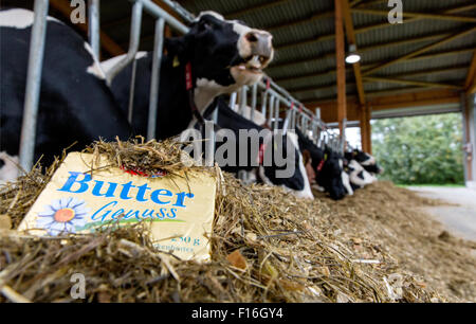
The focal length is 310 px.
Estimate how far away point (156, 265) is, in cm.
14.3
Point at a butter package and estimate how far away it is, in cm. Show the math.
Pixel: (126, 203)
Opposite edges: (39, 195), (213, 214)
Size in pixels = sqrt((213 - 39)^2 + (214 - 195)^2) = 175 px
Real size ≈ 9.7 cm
Depth = focal length * real size / size in pixels = 310 * 9.7 / 175 = 17.2 cm
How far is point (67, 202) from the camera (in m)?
0.167
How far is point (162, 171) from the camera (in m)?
0.194
